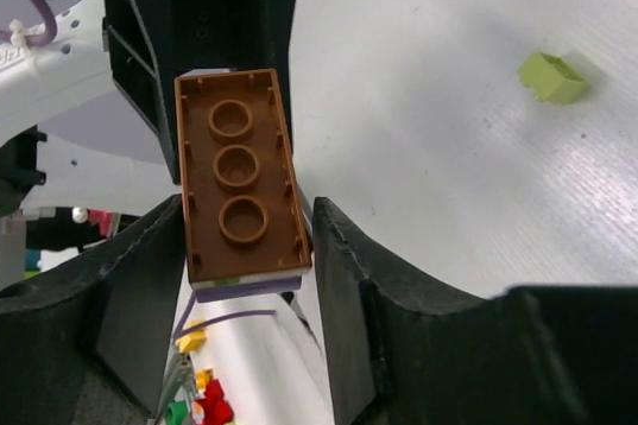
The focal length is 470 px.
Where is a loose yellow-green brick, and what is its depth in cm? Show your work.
Pixel: (554, 77)
Opposite edges: (529, 56), (574, 101)
Apparent size = √((574 - 529)² + (101 - 56)²) = 64 px
Actual size ≈ 4.4 cm
Distance from the camera = focal length · actual size / apparent size = 470 · 4.4 / 64 = 32.3 cm
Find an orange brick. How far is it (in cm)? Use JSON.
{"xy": [237, 177], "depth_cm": 14.4}
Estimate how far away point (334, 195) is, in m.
0.56
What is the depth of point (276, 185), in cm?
14.2
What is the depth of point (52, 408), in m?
0.07
